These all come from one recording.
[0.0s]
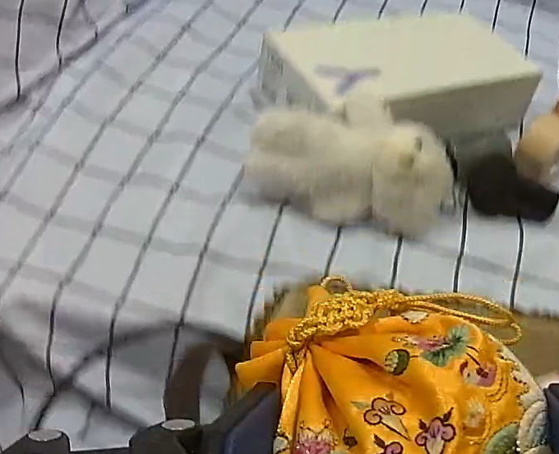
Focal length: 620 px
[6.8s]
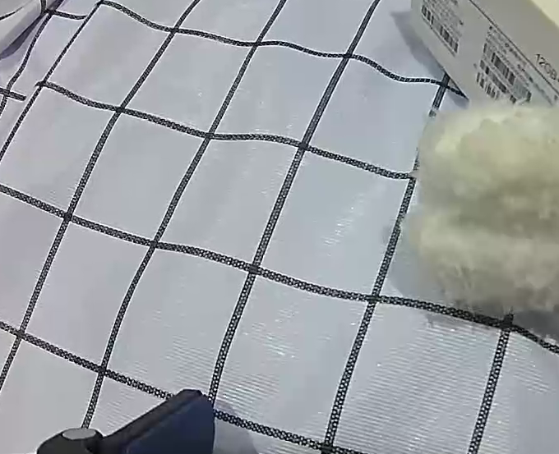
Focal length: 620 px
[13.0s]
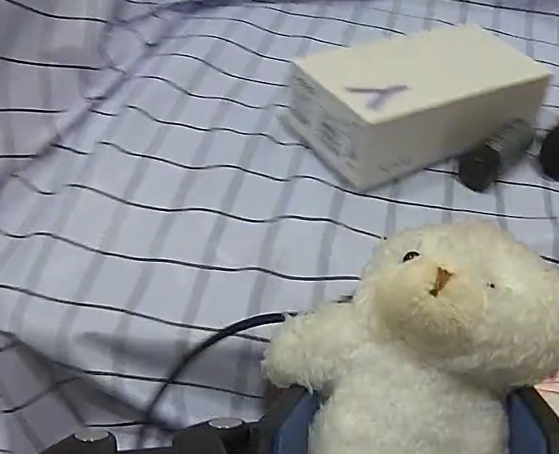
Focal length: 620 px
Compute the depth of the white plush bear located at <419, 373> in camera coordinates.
130 mm
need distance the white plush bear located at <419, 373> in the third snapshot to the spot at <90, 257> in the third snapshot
270 mm
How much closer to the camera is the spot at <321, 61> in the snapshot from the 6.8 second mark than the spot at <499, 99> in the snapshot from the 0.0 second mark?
196 mm
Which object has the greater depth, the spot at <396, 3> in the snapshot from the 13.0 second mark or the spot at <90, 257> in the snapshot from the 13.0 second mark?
the spot at <396, 3> in the snapshot from the 13.0 second mark
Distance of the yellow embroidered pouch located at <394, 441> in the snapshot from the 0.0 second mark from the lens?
126 mm
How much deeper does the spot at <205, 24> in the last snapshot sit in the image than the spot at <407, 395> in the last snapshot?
410 mm
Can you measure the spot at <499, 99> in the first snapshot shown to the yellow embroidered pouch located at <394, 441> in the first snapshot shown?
326 mm
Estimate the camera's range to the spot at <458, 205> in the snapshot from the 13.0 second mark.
379 mm
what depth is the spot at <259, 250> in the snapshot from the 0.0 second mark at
326 mm
